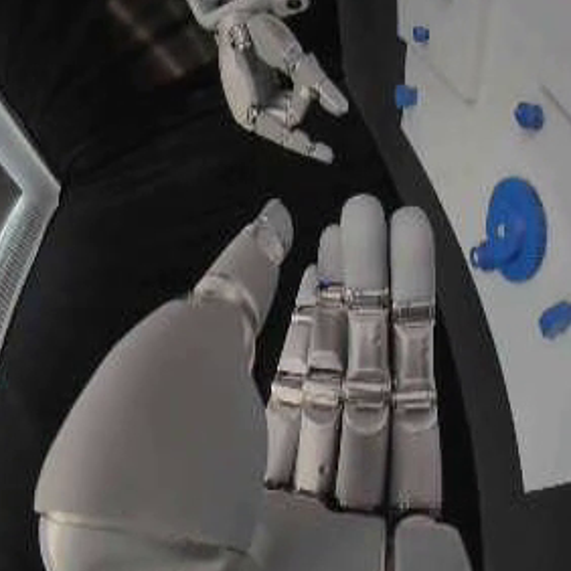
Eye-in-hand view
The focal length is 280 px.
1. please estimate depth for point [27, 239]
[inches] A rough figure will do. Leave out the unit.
41
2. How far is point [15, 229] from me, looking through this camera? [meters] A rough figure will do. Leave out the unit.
0.96
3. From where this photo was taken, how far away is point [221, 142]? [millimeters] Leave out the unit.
1190
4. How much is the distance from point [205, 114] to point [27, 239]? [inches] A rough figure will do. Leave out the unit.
43
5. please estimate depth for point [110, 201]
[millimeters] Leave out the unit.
1164
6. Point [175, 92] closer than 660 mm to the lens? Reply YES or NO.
NO
